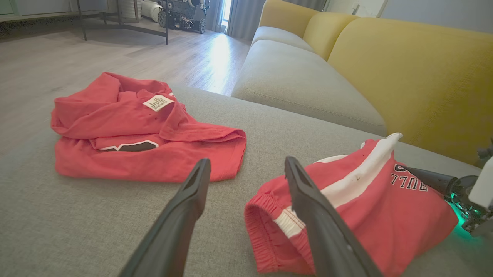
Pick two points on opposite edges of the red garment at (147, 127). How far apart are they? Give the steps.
Real span: about 24.4 cm
Edge pixels: (51, 122), (244, 133)
Span in the image = sqrt((244 - 51)^2 + (133 - 122)^2) = 193 px
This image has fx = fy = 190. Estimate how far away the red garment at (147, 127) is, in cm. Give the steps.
Depth = focal length * real span / span in the image = 190 * 24.4 / 193 = 24.0 cm
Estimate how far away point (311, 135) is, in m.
0.364
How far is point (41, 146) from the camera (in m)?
0.223
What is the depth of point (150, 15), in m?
2.810
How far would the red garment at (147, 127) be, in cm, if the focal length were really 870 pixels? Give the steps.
Depth = focal length * real span / span in the image = 870 * 24.4 / 193 = 110.0 cm
